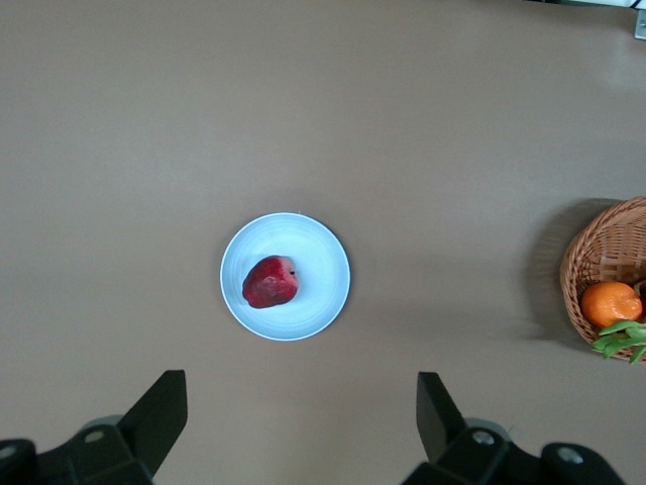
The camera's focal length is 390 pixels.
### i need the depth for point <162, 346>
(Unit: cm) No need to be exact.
63 cm

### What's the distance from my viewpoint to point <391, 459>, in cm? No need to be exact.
65 cm

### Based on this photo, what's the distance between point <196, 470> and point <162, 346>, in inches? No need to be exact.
9 in

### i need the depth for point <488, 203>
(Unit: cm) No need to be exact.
62 cm

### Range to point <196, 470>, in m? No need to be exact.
0.65 m

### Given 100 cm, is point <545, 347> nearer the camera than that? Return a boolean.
true

